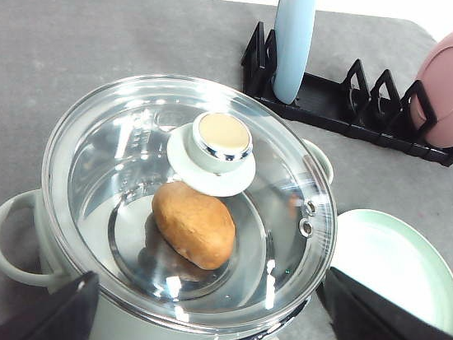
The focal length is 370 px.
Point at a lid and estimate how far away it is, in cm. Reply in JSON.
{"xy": [105, 168], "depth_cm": 35.9}
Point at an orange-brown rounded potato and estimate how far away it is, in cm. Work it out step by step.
Pixel: (194, 222)
Edge pixels: (154, 196), (232, 248)
Span in the image = sqrt((232 - 154)**2 + (248 - 196)**2) = 94 px
Actual span ~ 8.9 cm
Distance from the camera = focal length * actual span / span in the image = 370 * 8.9 / 94 = 35.0 cm
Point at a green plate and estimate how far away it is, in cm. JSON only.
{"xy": [381, 251], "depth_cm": 52.2}
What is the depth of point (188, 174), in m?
0.268
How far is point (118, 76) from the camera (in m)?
0.560
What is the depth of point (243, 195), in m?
0.433
